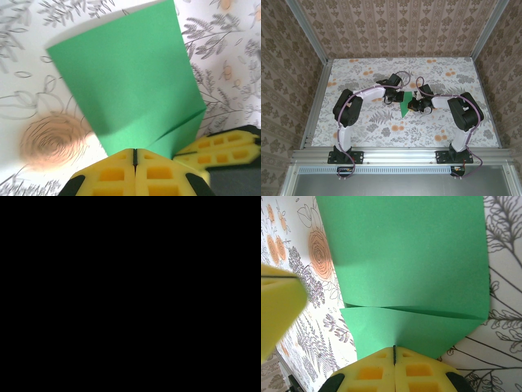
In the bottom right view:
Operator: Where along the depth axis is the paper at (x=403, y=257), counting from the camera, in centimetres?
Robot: 7.2 cm
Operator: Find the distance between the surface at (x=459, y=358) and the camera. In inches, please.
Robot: 2.7 in
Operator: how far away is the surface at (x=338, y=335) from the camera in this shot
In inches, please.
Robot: 5.9 in
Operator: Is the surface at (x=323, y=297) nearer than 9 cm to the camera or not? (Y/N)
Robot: N
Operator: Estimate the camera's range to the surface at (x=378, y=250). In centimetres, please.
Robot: 8.1 cm
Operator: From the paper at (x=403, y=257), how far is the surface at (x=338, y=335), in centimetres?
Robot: 11.0 cm
